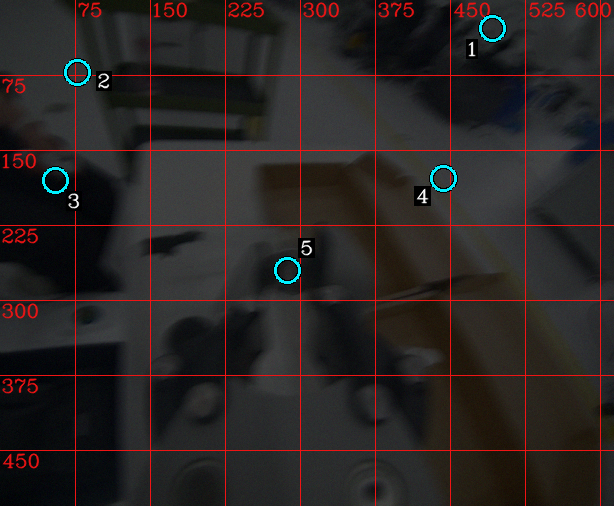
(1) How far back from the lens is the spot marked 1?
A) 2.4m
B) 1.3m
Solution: A) 2.4m
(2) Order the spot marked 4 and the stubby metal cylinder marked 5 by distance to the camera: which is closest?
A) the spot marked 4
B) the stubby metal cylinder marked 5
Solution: B) the stubby metal cylinder marked 5
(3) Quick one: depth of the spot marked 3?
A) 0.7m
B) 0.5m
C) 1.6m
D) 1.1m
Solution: B) 0.5m
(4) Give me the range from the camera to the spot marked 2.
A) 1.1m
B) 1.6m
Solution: B) 1.6m
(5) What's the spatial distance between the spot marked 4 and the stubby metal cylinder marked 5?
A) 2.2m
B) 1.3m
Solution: A) 2.2m
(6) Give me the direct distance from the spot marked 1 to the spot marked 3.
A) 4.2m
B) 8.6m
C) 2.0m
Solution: A) 4.2m
